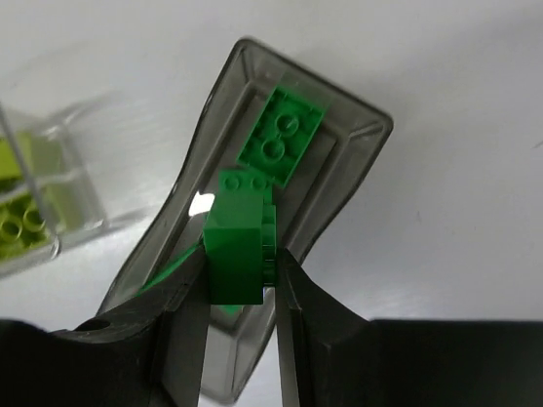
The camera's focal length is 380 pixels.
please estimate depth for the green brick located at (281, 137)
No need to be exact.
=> Around 0.20 m
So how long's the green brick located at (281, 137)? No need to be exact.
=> Around 0.04 m
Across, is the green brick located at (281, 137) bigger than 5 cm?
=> No
